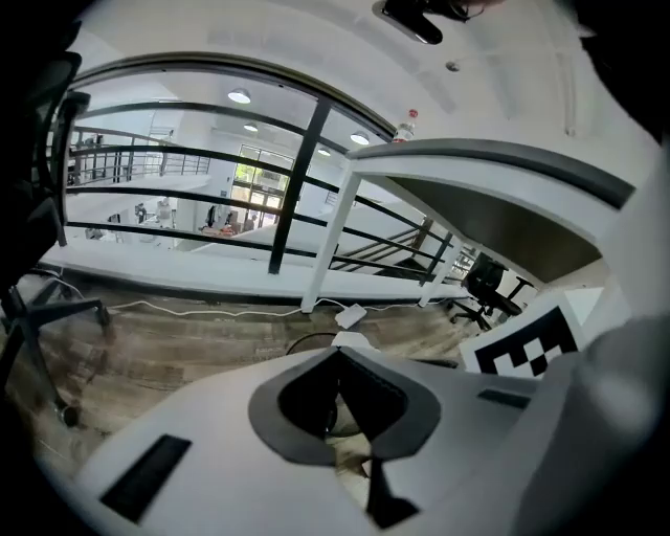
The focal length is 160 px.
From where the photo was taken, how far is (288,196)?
632 mm

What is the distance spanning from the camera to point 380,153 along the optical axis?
36.7cm

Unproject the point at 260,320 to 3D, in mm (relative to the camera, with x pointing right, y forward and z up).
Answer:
(-332, 638, -228)

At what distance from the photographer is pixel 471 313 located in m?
1.307

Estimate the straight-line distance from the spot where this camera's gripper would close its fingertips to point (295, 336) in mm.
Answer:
610

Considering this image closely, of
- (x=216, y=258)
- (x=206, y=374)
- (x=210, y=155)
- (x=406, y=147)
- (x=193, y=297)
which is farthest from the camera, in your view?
(x=216, y=258)

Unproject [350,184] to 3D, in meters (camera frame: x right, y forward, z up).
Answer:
(0.054, 0.540, 0.314)

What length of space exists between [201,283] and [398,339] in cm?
106.2

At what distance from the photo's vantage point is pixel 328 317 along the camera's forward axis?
822 millimetres

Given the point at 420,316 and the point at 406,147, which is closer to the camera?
the point at 406,147

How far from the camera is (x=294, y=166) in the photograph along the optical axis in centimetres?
57.6

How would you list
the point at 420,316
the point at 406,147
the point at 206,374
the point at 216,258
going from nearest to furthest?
1. the point at 406,147
2. the point at 206,374
3. the point at 216,258
4. the point at 420,316

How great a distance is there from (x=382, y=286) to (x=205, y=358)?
1.158m

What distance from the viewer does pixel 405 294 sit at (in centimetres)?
124.7

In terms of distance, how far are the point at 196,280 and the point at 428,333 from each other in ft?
4.708

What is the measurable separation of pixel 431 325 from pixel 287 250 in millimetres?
1225

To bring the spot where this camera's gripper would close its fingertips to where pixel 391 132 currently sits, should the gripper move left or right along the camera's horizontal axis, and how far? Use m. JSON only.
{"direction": "right", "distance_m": 0.269}

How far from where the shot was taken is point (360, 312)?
3.071 ft

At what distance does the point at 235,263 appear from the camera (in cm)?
76.3

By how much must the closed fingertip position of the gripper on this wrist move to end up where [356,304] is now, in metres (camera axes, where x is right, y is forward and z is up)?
(0.126, 0.878, -0.170)

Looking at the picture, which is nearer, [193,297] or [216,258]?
[193,297]

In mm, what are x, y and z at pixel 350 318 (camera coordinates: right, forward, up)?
(82, 855, -277)

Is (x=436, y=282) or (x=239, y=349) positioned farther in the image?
(x=436, y=282)

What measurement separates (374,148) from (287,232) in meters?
0.507

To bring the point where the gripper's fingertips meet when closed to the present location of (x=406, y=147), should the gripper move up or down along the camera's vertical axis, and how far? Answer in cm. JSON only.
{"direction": "up", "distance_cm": 32.6}

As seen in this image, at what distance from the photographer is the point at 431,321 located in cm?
117.2

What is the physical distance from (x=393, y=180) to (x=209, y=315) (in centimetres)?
94.3
